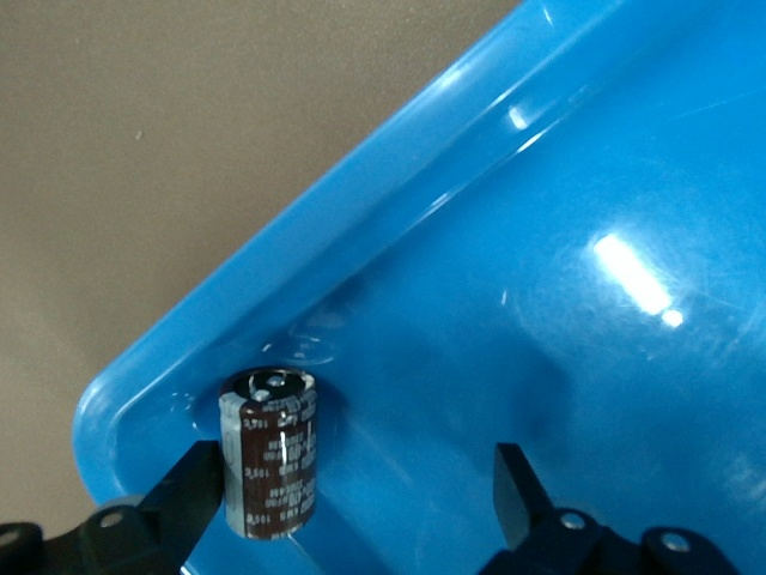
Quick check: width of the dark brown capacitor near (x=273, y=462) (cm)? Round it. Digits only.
3
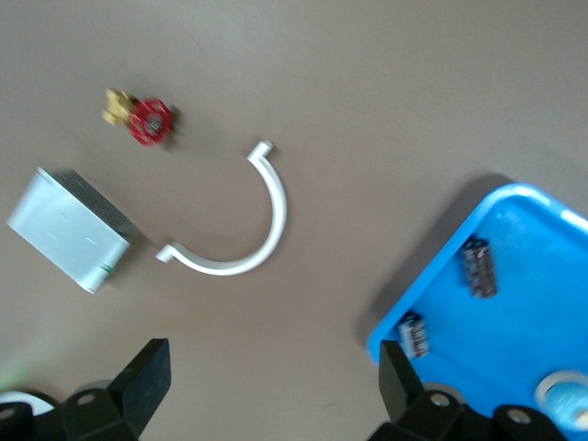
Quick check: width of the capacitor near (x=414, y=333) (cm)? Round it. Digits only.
3
